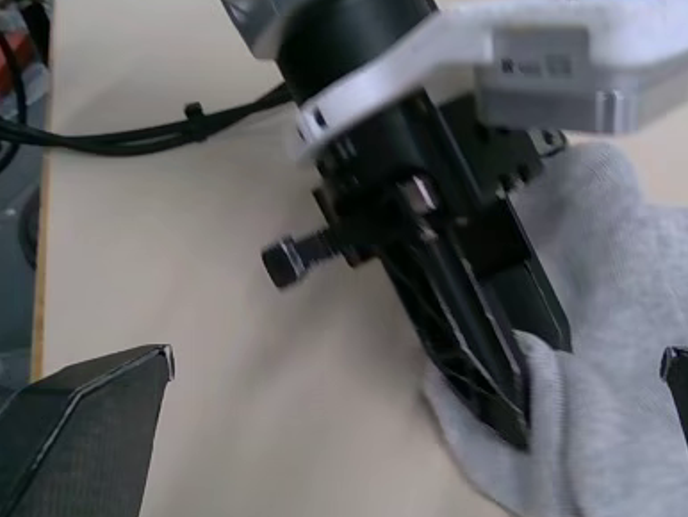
camera-to-surface at (109,154) distance ... 0.342 m
camera-to-surface at (599,475) distance ... 0.185 m
the surface at (241,428) depth value ... 0.230 m
the surface at (573,371) camera range ... 0.202 m
the surface at (501,241) to the surface at (658,27) straight line ... 0.081 m
estimated depth of the surface at (282,268) ... 0.192 m
